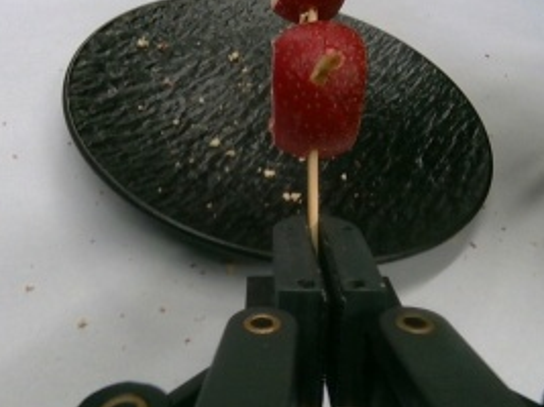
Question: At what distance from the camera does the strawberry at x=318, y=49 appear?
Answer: around 9.1 centimeters

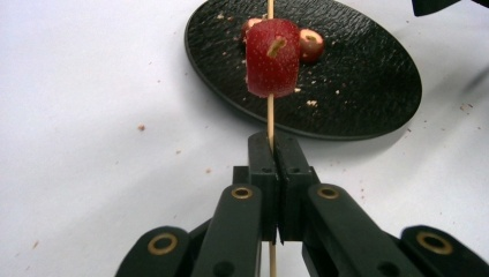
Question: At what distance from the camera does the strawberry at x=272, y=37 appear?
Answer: around 8.3 centimeters

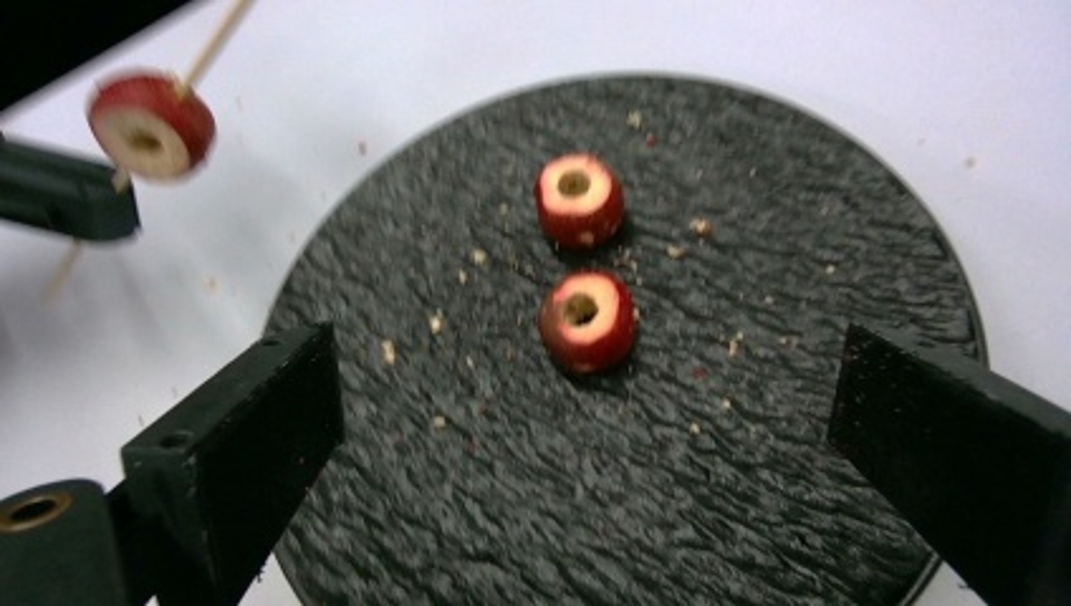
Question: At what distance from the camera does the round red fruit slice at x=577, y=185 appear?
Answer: around 18.6 centimeters

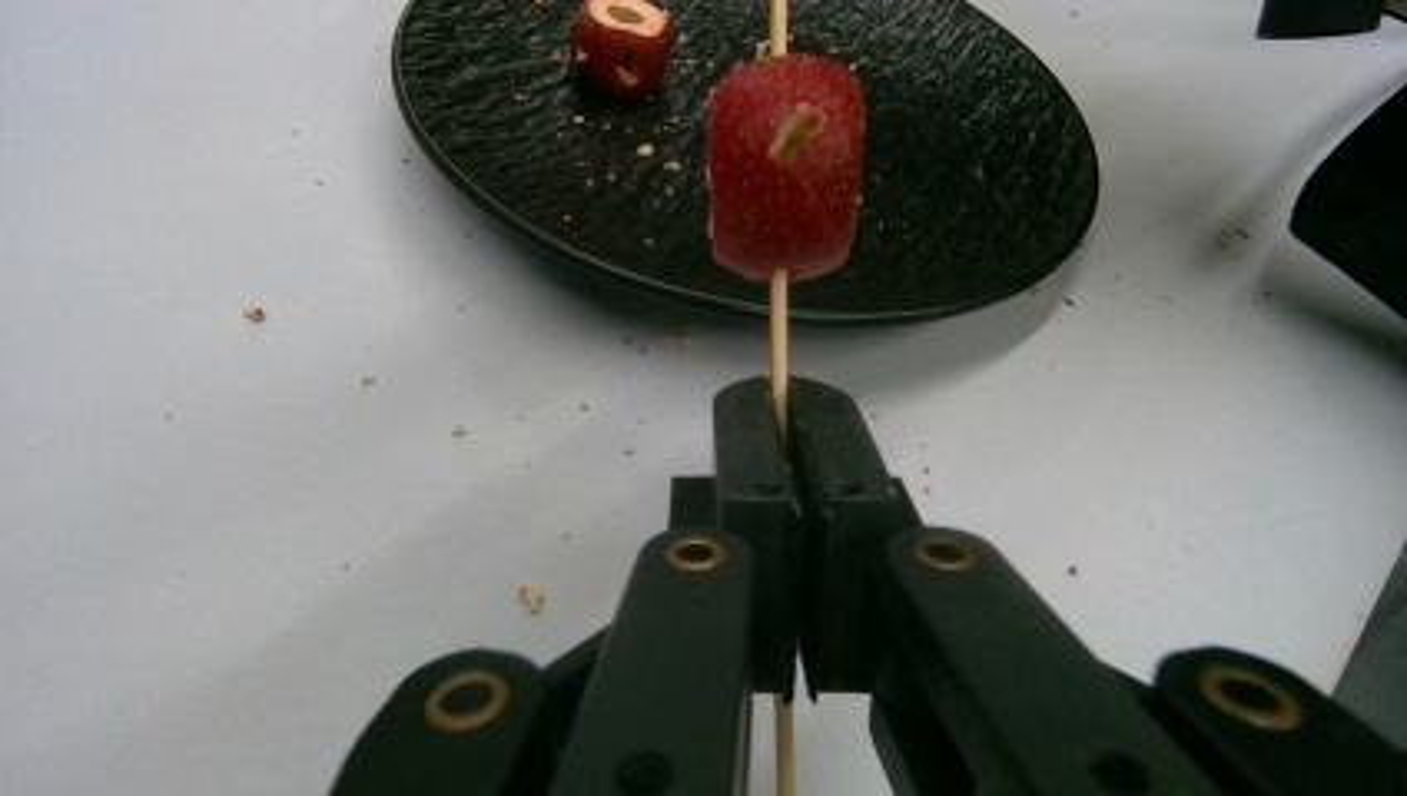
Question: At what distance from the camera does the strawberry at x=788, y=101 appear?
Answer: around 8.0 centimeters

